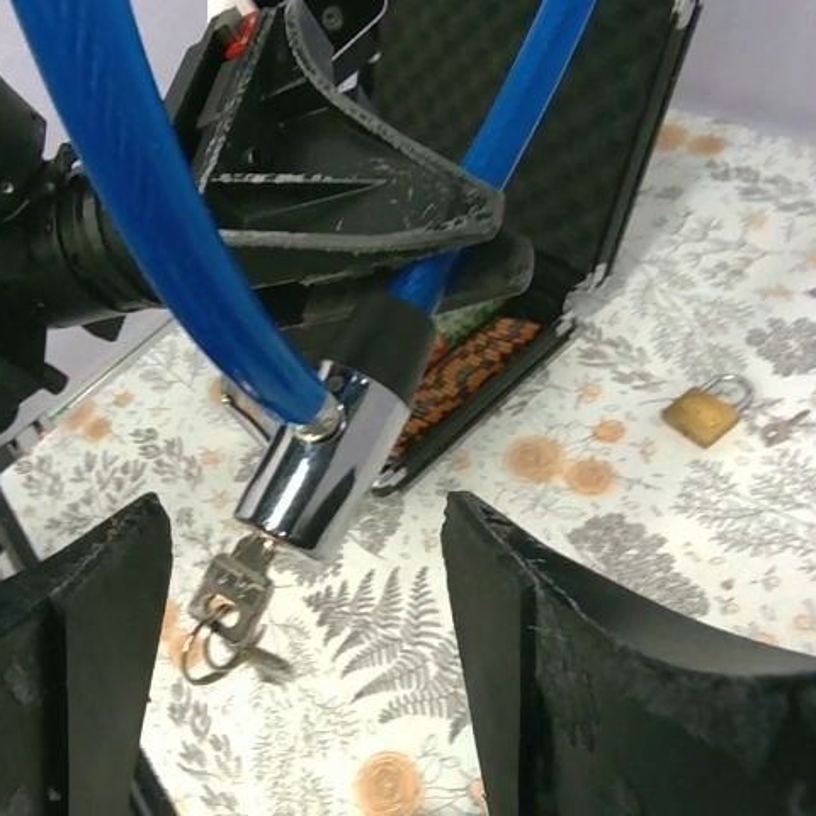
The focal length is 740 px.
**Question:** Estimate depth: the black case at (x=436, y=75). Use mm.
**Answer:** 617 millimeters.

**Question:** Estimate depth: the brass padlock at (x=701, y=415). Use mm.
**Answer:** 486 millimeters.

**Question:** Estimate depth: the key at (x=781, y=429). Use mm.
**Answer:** 472 millimeters.

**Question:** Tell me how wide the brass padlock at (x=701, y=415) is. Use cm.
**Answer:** 3.5 centimeters.

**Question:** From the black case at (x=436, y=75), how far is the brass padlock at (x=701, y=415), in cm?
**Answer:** 35.0 centimeters.

